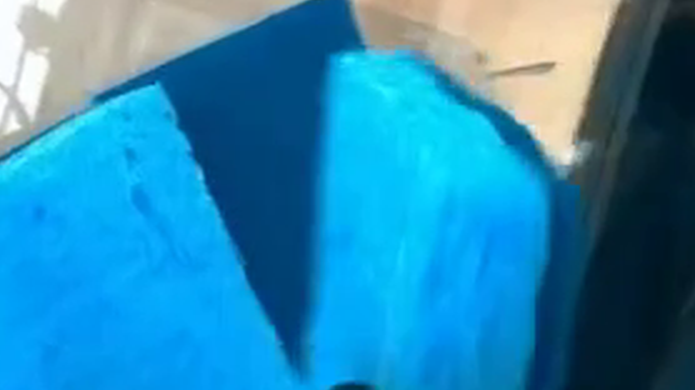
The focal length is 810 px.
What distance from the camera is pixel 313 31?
19.3 centimetres

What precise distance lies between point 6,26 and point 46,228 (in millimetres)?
56

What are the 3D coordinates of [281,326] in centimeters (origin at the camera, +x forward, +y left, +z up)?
(18.0, 1.5, -3.0)

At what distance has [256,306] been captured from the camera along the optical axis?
0.180 m

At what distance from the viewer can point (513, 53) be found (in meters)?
0.288

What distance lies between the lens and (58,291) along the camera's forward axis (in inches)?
6.66

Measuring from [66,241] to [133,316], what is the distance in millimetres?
21

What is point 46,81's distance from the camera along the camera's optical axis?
7.90 inches

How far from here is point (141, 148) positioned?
175 mm

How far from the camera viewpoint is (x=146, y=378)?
17.3 cm

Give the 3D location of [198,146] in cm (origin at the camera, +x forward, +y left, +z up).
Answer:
(17.9, 3.2, 1.0)

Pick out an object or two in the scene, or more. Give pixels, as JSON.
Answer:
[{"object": "bright-blue sponge", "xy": [436, 326]}]

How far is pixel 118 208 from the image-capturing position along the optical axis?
0.173m

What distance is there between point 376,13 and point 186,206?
106 mm
